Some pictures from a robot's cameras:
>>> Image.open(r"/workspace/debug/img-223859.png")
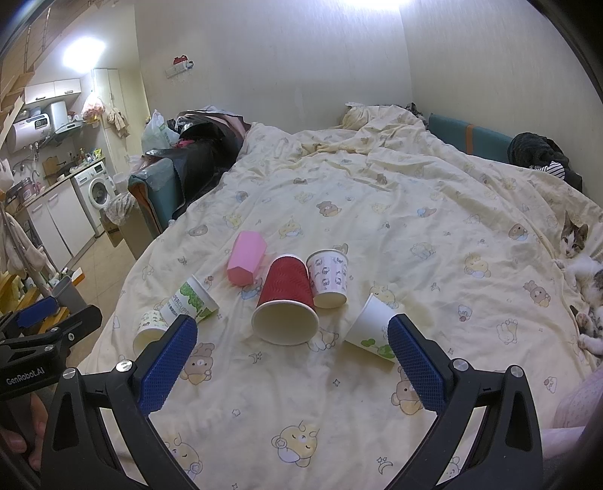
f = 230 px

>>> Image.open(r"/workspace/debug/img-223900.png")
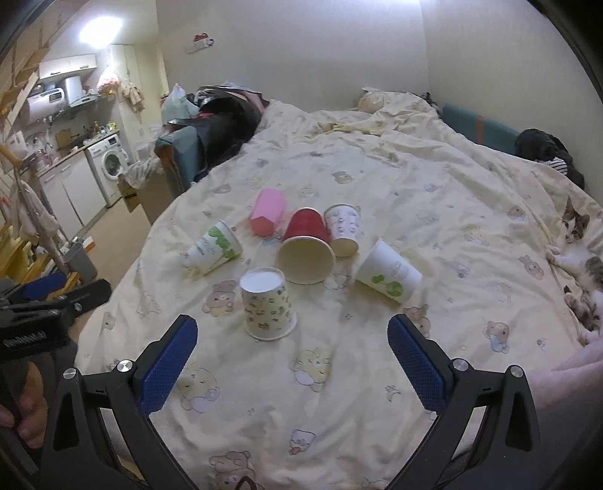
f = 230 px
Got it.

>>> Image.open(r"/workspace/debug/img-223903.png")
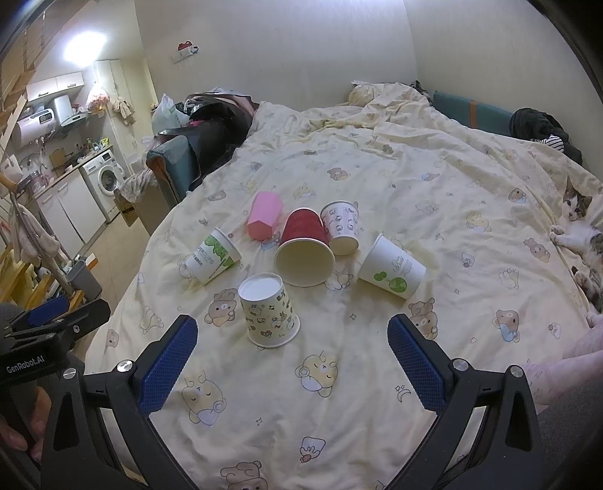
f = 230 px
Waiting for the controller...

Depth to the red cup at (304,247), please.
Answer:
About 31.0 centimeters
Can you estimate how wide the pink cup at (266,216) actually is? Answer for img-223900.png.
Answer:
About 5.9 centimeters
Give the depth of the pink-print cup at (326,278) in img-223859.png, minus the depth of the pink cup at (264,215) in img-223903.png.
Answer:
-10.8 centimeters
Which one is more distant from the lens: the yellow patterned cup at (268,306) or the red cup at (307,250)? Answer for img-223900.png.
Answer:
The red cup
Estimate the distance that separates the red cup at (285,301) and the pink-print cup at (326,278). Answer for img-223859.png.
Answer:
About 8.7 centimeters
